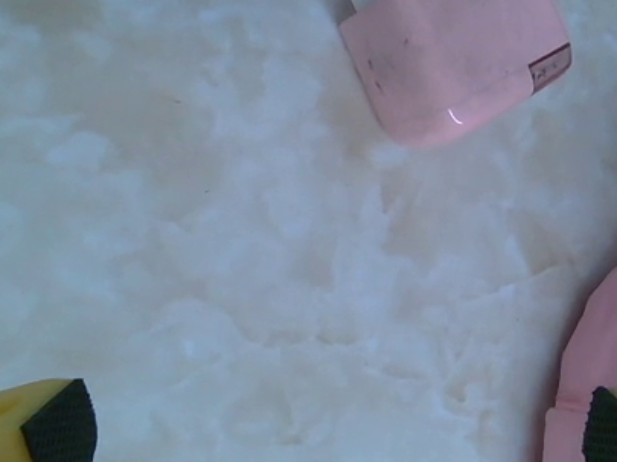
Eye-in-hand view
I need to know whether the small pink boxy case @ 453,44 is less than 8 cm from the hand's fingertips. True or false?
False
